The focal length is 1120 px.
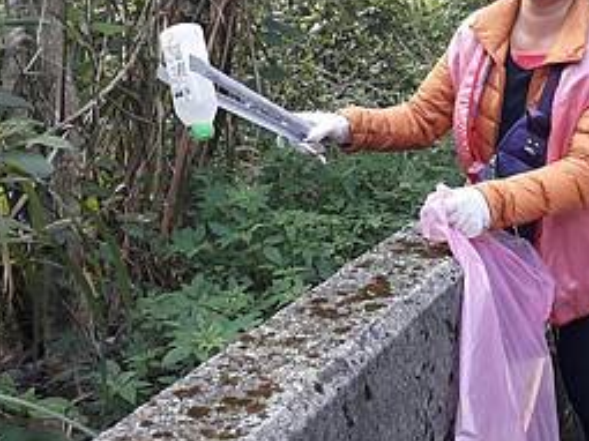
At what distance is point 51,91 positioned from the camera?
2.85 metres

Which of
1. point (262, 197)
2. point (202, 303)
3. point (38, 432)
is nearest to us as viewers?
point (38, 432)

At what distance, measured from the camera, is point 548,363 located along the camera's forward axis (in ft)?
7.53

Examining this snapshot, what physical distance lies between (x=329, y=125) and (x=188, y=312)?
0.56 meters

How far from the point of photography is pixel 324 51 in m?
4.85

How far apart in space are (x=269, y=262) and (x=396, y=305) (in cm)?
96

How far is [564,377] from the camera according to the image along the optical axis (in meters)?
2.62

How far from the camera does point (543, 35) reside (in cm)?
237

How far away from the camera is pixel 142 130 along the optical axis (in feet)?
10.8

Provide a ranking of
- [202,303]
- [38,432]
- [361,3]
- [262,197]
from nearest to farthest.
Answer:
[38,432] → [202,303] → [262,197] → [361,3]

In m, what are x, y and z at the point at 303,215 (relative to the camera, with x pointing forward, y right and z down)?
(3.13, 0.03, -0.01)

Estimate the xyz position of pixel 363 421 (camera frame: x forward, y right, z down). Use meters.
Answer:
(1.86, 0.12, 0.33)

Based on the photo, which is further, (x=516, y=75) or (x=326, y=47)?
(x=326, y=47)

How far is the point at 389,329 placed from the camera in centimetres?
198

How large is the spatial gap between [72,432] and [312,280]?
830mm

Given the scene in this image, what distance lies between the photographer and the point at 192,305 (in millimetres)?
2675

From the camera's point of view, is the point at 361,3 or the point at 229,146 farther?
the point at 361,3

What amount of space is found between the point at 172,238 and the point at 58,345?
0.64 meters

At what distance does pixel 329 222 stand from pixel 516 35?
929 mm

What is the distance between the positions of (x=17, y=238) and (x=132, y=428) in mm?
688

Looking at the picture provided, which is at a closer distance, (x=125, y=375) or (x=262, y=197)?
(x=125, y=375)

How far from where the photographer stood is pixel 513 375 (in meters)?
2.23

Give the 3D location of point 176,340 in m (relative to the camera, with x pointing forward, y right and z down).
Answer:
(2.47, -0.25, 0.26)
